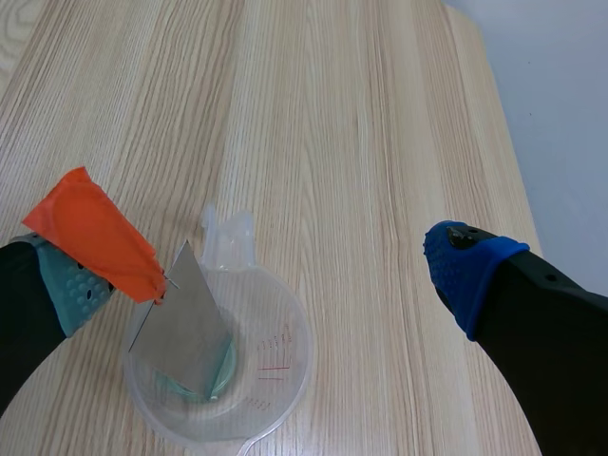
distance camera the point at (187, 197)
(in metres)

0.302 m

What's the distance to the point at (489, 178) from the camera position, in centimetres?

46.4 cm

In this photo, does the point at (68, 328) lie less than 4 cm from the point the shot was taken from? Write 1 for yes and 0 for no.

0

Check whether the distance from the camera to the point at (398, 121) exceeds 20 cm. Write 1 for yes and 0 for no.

1

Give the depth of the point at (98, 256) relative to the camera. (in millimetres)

88 mm

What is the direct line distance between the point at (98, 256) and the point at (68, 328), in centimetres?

2.1 cm

